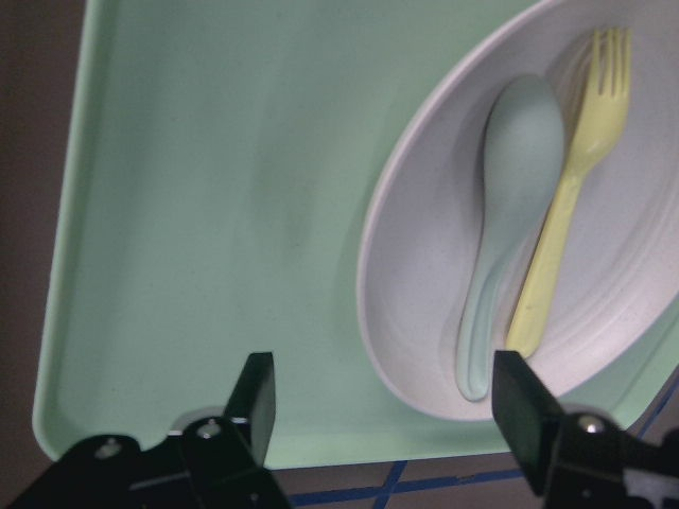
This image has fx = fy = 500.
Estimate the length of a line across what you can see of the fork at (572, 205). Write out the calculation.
Actual size ≈ 15.6 cm
Edge pixels: (531, 353), (623, 28)
Apparent size = √((623 - 531)² + (353 - 28)²) = 338 px
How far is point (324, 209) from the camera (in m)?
0.189
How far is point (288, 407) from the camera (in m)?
0.231
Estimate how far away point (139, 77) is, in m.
0.144
